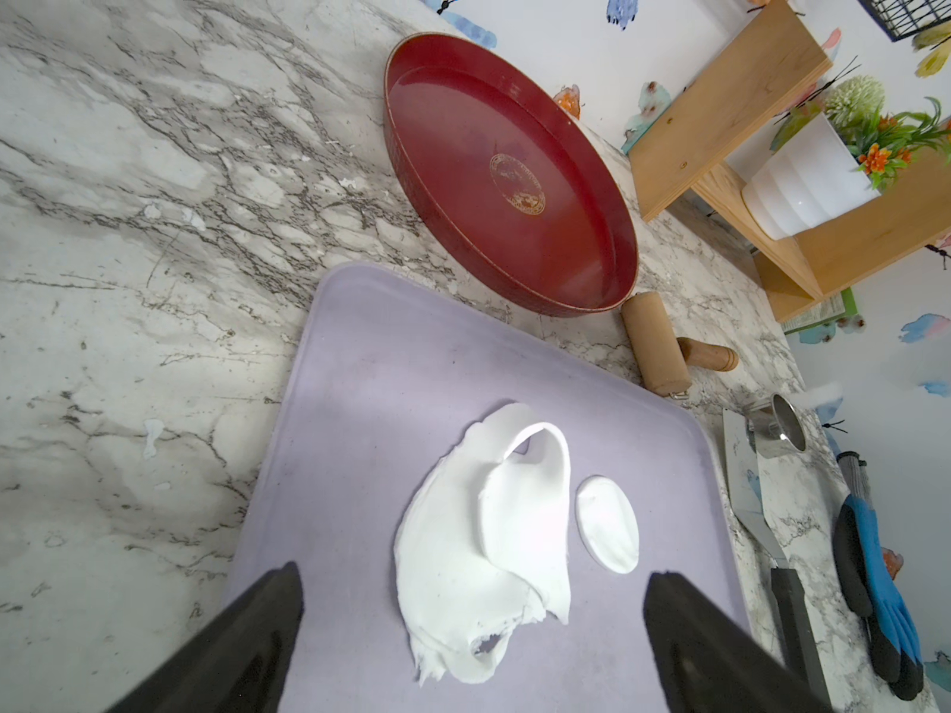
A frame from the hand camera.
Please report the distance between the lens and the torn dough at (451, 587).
0.213 meters
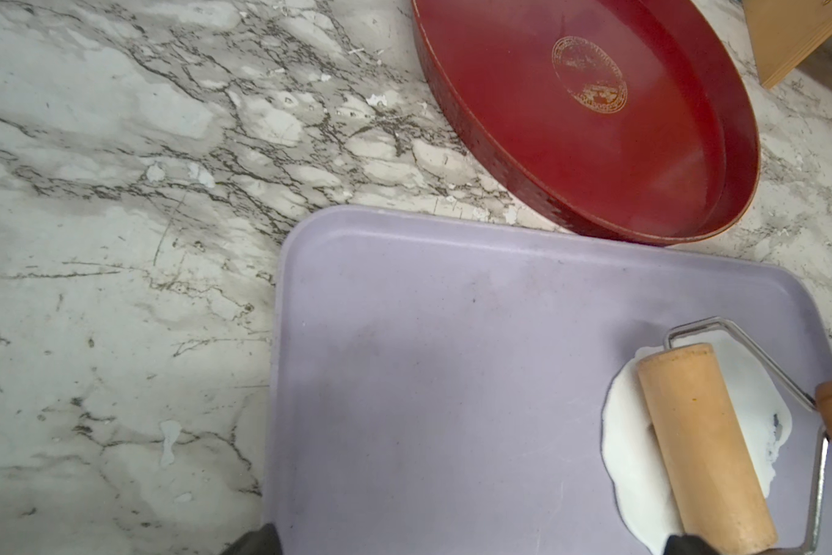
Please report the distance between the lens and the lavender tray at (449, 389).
0.202 meters
